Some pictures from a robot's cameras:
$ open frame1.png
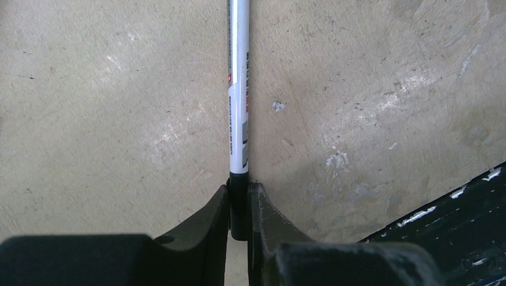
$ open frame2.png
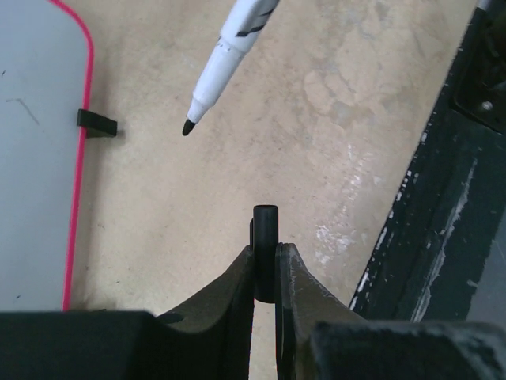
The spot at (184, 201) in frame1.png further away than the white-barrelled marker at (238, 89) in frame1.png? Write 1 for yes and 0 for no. 1
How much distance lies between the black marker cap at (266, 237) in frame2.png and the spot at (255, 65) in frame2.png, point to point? 8.9 inches
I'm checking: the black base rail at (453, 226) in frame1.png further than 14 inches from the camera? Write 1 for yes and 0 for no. 0
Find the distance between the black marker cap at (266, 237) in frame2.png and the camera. 5.6 inches
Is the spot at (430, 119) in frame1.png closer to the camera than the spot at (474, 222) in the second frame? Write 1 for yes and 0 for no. 1
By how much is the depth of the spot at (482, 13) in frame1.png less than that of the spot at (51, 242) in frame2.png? 4.9 inches
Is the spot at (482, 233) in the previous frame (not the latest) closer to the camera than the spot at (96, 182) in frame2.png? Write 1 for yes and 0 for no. 1
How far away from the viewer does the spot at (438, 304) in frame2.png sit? 11.9 inches
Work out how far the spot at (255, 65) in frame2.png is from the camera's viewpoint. 12.7 inches
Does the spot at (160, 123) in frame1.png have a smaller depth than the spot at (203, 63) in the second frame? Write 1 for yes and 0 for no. 1
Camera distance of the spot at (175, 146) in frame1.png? 5.8 inches
